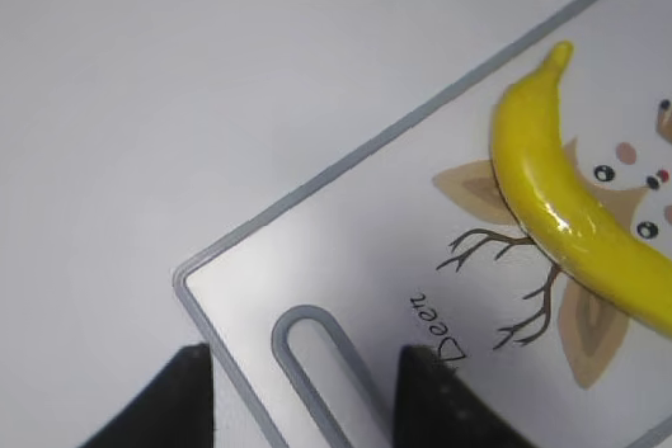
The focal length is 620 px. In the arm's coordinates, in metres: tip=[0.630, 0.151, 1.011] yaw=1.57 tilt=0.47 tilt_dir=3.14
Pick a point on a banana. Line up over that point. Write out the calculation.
Banana: at (545, 194)
Spot straight below the gripper: (296, 329)
Gap right in the image: about 0.126 m
Gap up in the image: about 0.072 m
Image right, in the arm's axes = (cos(yaw), sin(yaw)) = (cos(1.57), sin(1.57)) = (0.001, 1.000)
Image up, in the arm's axes = (-sin(yaw), cos(yaw)) = (-1.000, 0.001)
Move = gap right * image right + gap up * image up = 0.126 * (0.001, 1.000) + 0.072 * (-1.000, 0.001) = (-0.072, 0.126) m
New position = tip + move = (0.630, 0.151) + (-0.072, 0.126) = (0.558, 0.277) m
Distance to move = sqrt((-0.072)^2 + 0.126^2) = 0.145 m
Lined up already (within 0.02 m)? 0.145 >= 0.02, so no
